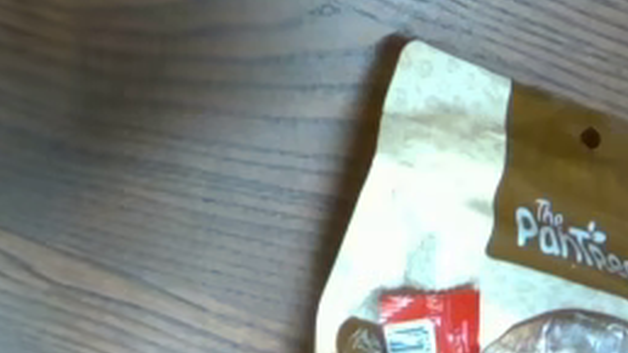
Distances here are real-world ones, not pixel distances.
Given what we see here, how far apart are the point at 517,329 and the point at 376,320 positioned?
4.8 cm

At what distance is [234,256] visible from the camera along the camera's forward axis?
0.304m

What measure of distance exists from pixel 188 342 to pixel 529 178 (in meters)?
0.141

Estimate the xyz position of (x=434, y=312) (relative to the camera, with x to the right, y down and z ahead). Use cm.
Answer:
(4.0, 4.5, 28.4)

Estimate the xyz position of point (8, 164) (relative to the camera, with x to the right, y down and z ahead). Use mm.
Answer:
(-113, -4, 281)

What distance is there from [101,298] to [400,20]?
15.3cm

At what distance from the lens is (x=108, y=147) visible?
28.4cm

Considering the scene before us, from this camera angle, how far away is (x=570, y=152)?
29.4 cm

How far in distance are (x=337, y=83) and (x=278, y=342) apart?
104mm

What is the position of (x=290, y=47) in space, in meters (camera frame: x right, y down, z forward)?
(-0.009, -0.046, 0.282)

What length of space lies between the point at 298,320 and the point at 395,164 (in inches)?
3.35

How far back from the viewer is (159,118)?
283mm

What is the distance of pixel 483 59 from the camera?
0.962ft

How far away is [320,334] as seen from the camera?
0.294 metres

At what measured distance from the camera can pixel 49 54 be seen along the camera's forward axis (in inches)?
10.65

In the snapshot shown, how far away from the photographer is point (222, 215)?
0.979ft

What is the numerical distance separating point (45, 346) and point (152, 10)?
0.138 m

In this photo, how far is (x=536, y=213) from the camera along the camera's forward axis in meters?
0.279
